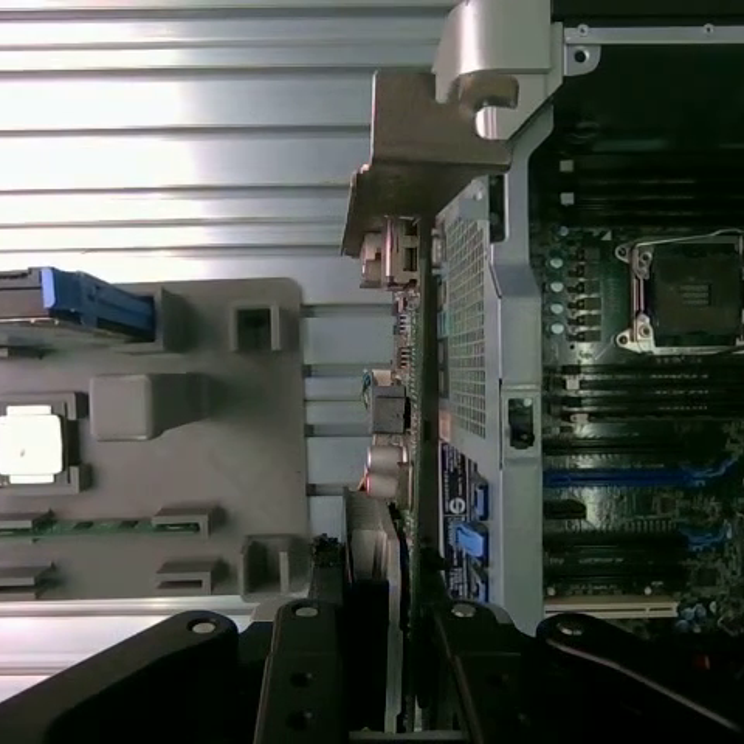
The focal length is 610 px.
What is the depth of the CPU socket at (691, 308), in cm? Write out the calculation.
Actual size ≈ 7.4 cm
Edges: (691, 237), (691, 354)
Size in pixels = 354 - 237 = 117 px
Distance = focal length × actual size / size in pixels = 610 × 7.4 / 117 = 38.6 cm
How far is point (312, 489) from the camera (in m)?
0.41
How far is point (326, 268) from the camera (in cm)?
40.7
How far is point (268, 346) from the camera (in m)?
0.38
